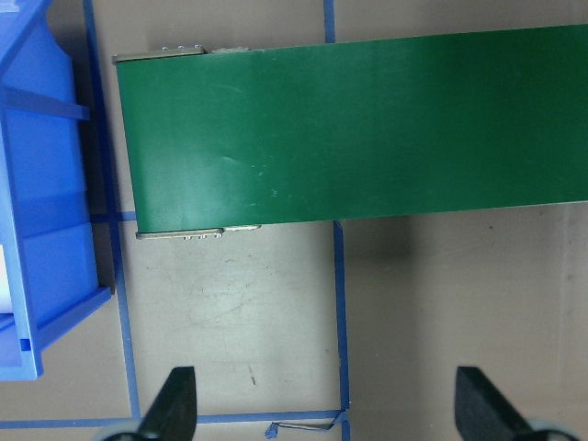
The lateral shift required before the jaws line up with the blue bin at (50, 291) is 23.0 cm to the left.
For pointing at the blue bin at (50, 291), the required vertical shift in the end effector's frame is down.
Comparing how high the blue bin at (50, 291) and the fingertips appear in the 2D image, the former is higher.
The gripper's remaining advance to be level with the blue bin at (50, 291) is 20.9 cm.
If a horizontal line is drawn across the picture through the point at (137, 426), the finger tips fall above it.
